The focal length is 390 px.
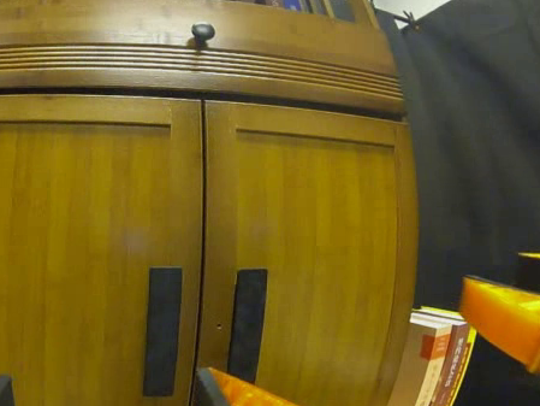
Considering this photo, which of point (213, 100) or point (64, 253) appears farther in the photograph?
point (213, 100)

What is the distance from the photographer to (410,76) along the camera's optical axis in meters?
1.267

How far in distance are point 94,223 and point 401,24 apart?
144.4 centimetres

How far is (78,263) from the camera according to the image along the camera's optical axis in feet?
1.085

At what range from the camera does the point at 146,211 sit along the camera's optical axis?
0.361 metres

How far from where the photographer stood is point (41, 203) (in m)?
0.319

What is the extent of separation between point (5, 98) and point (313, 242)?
379 millimetres

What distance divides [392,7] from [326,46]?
4.082 feet

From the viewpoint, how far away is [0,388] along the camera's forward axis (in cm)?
10.2

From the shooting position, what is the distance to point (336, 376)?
0.436 meters

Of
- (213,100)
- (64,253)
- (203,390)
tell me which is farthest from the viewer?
(213,100)

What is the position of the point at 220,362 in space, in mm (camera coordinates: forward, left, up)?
(382, 40, -191)

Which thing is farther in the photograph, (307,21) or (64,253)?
(307,21)

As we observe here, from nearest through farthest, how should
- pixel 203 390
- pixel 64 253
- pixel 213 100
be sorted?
pixel 203 390
pixel 64 253
pixel 213 100

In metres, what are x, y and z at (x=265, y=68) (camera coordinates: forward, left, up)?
(0.427, -0.005, 0.173)

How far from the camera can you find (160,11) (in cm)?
39.4

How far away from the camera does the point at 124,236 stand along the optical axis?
1.151ft

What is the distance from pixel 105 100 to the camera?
1.156 ft

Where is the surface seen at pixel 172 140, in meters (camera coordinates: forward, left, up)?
(0.377, 0.097, 0.072)

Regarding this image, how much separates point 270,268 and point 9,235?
0.272 metres

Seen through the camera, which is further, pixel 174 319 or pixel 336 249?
pixel 336 249

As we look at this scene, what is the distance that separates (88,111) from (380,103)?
0.355 m

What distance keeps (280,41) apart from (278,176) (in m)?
0.189
